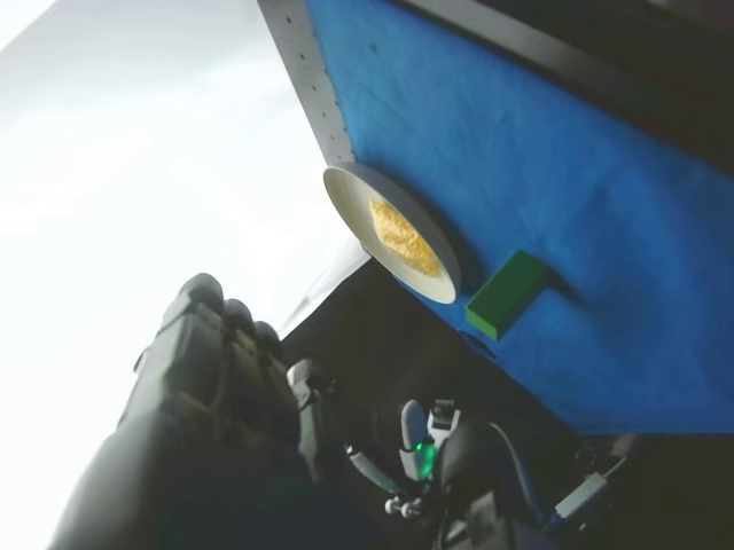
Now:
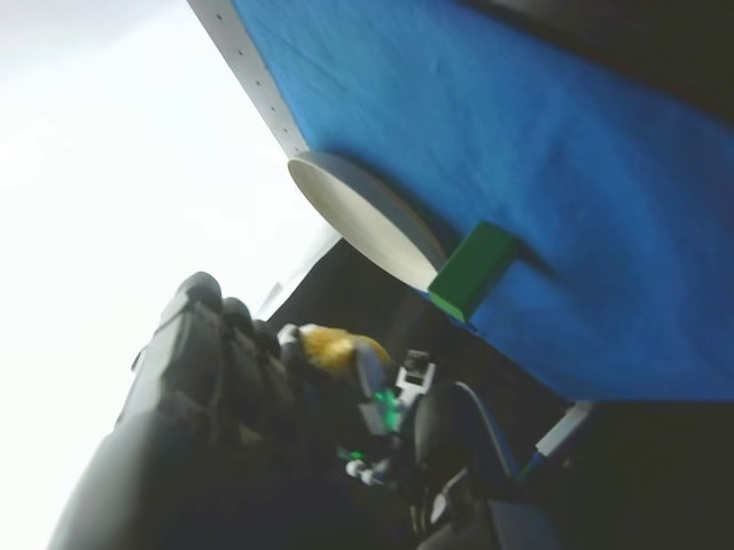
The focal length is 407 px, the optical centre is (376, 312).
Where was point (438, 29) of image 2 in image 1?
[508, 91]
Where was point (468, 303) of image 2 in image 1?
[502, 322]
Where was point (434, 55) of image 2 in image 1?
[500, 110]
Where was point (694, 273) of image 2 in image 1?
[710, 307]
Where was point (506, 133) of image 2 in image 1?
[554, 178]
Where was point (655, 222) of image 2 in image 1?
[678, 261]
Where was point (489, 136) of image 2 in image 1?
[538, 179]
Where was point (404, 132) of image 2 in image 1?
[459, 168]
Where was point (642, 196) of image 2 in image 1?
[669, 238]
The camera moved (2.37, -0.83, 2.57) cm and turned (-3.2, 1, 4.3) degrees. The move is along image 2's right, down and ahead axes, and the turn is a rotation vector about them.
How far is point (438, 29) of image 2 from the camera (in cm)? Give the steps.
Match in image 1: (508, 91)
Lens distortion: too large to triangulate
Depth by eye ~ 13.1 cm
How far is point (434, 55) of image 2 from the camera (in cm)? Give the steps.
Match in image 1: (500, 110)
Lens distortion: too large to triangulate
Depth by eye ~ 14.3 cm
